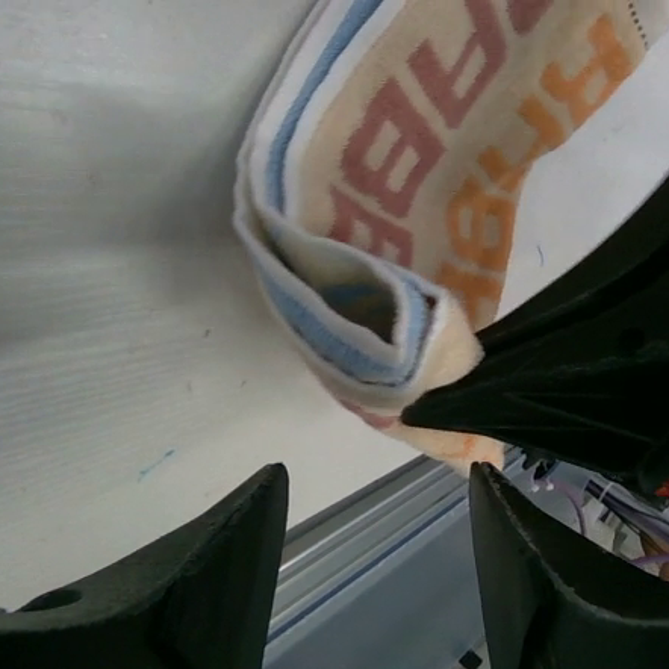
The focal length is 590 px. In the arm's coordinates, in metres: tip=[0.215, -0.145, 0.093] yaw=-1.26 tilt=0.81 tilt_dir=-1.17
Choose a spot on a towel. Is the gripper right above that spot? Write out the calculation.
Towel: pixel (407, 114)
Going straight down, the gripper lands at: (194, 315)
Error right in the image ~ 0.087 m
Error up in the image ~ 0.043 m
Image right, in the arm's axes = (cos(yaw), sin(yaw)) = (cos(-1.26), sin(-1.26)) = (0.306, -0.952)
Image up, in the arm's axes = (-sin(yaw), cos(yaw)) = (0.952, 0.306)
Move = error right * image right + error up * image up = 0.087 * (0.306, -0.952) + 0.043 * (0.952, 0.306) = (0.068, -0.070) m
Target = tip + move = (0.215, -0.145) + (0.068, -0.070) = (0.283, -0.215) m
Length of the move = sqrt(0.068**2 + (-0.070)**2) = 0.098 m
Lined up (within 0.02 m)? 0.098 >= 0.02, so no
